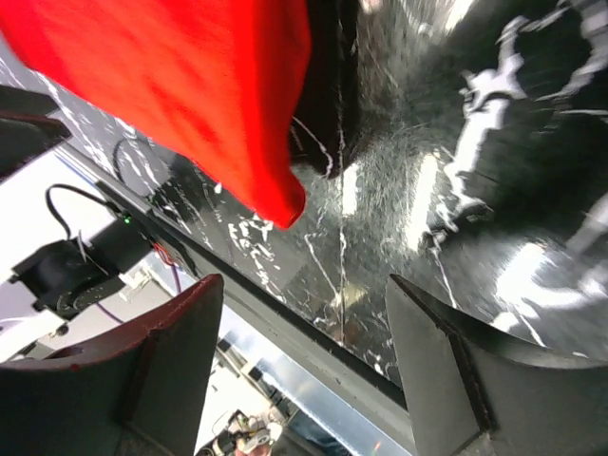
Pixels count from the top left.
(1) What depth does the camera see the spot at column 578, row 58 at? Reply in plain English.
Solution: The spot at column 578, row 58 lies at roughly 0.070 m from the camera.
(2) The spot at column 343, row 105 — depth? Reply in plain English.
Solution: The distance between the lens and the spot at column 343, row 105 is 0.119 m.
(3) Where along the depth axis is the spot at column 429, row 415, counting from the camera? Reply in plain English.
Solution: The depth at the spot at column 429, row 415 is 0.098 m.
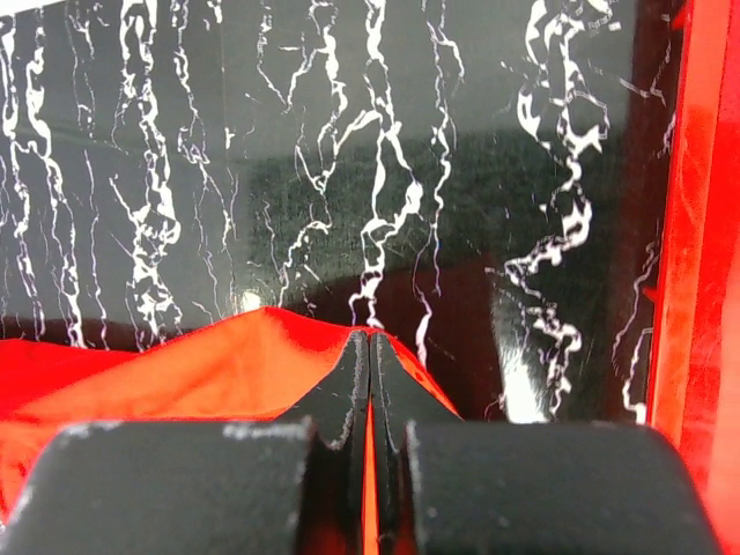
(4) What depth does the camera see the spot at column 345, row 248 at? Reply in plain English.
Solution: The spot at column 345, row 248 lies at roughly 0.336 m from the camera.
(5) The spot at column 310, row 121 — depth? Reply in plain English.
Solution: The distance between the lens and the spot at column 310, row 121 is 0.331 m.
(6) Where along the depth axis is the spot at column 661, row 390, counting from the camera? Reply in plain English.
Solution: The depth at the spot at column 661, row 390 is 0.205 m.
